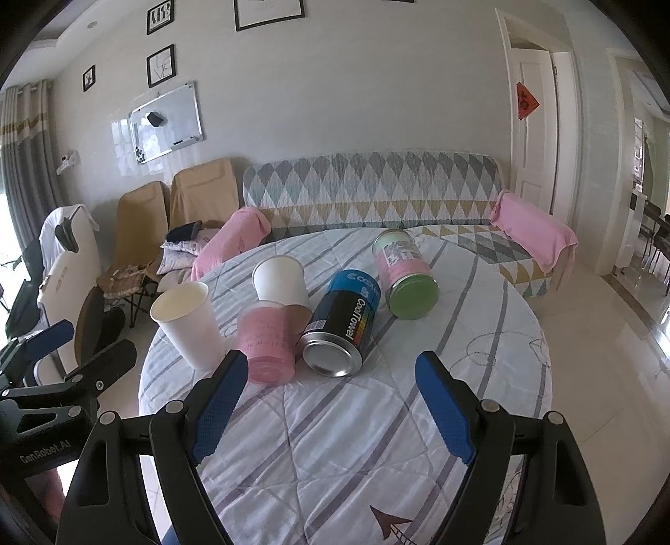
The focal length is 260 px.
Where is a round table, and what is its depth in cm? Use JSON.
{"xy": [335, 439], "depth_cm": 19.1}
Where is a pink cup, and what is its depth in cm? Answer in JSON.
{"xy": [265, 342], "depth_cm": 22.8}
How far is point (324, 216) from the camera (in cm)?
137.3
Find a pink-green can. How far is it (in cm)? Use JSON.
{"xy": [404, 273], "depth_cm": 28.3}
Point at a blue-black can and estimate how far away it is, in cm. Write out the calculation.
Location: (344, 323)
Edges: (313, 313), (371, 332)
Span in the image = √((371 − 313)² + (332 − 313)²) = 61 px
True span ≈ 6.0 cm
Distance from the camera = focal length × true span ÷ span in the image = 260 × 6.0 ÷ 61 = 25.6 cm
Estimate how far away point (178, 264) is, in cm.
123.5
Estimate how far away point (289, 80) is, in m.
1.12
